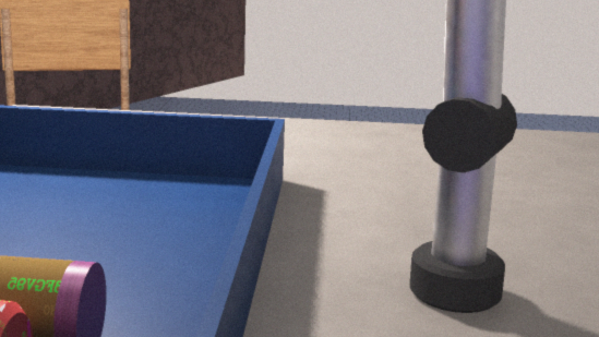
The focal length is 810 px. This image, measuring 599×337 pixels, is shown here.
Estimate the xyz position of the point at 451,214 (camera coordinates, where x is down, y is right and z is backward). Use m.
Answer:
(0.036, 0.119, -0.651)

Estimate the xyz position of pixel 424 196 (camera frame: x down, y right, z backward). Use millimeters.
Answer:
(32, 141, -926)

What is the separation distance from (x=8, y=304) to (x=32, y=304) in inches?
1.75

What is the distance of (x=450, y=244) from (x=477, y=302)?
0.162ft

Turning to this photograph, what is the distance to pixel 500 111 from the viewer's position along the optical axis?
63.1cm

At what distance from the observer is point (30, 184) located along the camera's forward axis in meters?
0.902

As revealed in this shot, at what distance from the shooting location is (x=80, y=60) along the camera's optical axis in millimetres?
2685

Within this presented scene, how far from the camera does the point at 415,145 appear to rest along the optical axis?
1.132m

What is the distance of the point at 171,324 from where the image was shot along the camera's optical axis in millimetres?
611

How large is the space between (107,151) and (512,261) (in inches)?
18.78

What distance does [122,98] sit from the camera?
2.747 meters

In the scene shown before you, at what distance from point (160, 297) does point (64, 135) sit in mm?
371

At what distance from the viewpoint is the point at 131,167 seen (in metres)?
0.959

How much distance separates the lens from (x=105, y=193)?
0.884 meters

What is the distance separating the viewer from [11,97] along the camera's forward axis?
2.656m

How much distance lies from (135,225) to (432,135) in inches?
12.74

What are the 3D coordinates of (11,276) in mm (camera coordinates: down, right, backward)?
(72, -191, -530)
